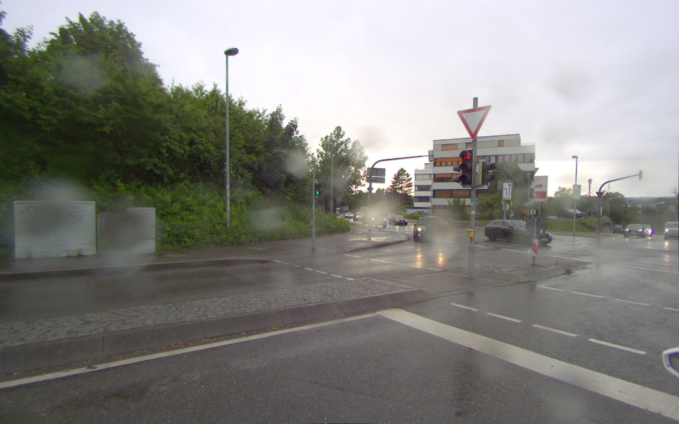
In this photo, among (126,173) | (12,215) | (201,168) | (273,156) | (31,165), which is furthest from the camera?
(273,156)

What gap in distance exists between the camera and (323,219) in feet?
76.2

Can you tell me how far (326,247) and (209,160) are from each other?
7542 millimetres

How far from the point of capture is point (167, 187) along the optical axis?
15.6 m

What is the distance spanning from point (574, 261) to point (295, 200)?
62.0 ft

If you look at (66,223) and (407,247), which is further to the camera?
(407,247)

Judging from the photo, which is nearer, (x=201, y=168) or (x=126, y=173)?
(x=126, y=173)

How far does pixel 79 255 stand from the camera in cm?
1026

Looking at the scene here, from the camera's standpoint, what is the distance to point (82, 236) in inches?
407

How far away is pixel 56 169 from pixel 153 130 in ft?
11.8

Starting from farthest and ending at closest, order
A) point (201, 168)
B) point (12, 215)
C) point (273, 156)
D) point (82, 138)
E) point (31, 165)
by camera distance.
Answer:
point (273, 156)
point (201, 168)
point (82, 138)
point (31, 165)
point (12, 215)

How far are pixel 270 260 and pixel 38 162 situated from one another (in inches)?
371

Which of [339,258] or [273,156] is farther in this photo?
[273,156]

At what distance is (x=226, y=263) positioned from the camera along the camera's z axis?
1024 cm

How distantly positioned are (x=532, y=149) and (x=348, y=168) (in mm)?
37850

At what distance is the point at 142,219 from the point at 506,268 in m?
11.1

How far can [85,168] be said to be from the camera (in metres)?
13.4

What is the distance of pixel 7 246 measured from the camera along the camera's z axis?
956 cm

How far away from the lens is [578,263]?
443 inches

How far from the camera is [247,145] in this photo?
21.5 metres

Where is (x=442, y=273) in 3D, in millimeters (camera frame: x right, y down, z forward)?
(2541, 1442, 8842)

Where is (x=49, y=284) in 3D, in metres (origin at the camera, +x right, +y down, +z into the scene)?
(-8.27, 1.90, 9.84)

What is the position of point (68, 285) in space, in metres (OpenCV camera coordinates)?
(-7.92, 1.98, 10.06)
